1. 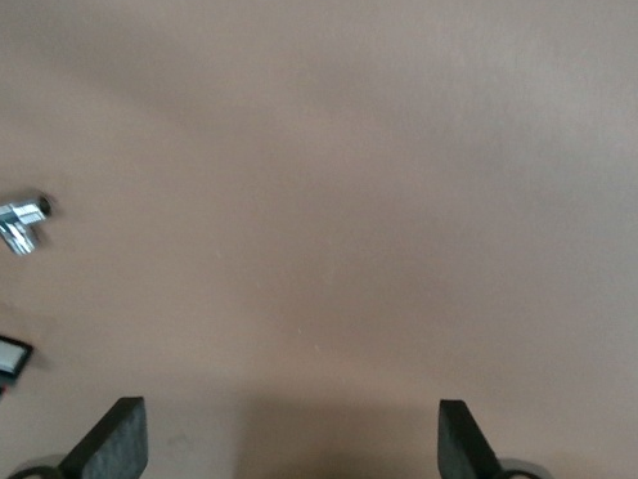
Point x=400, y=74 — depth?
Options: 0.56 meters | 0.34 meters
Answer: 0.34 meters
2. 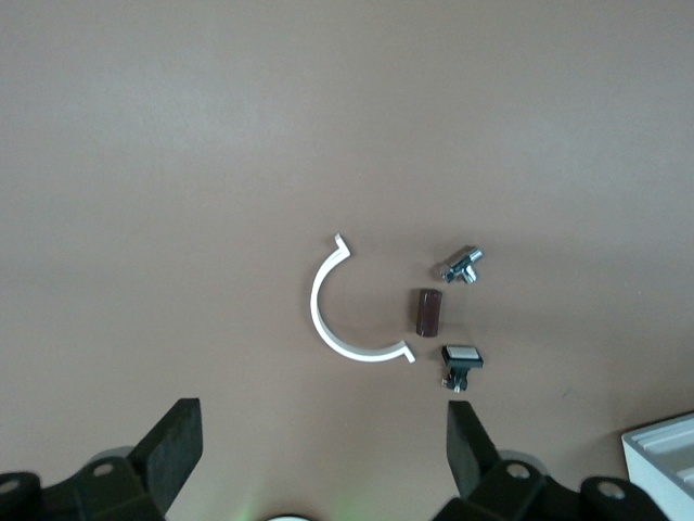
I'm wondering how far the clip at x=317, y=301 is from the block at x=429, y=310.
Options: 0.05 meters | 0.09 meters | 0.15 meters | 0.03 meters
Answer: 0.15 meters
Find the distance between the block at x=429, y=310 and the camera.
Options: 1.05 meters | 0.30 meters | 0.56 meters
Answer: 0.56 meters
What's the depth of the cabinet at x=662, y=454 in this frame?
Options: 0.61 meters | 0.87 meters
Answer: 0.61 meters
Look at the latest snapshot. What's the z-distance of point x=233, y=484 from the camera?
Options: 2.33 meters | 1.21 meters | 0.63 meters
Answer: 0.63 meters
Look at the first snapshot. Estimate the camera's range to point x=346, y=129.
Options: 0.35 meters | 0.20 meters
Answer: 0.35 meters
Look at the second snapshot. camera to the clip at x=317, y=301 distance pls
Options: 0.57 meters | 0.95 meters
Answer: 0.57 meters
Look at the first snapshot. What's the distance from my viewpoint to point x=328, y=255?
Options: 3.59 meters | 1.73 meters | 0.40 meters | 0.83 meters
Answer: 0.40 meters
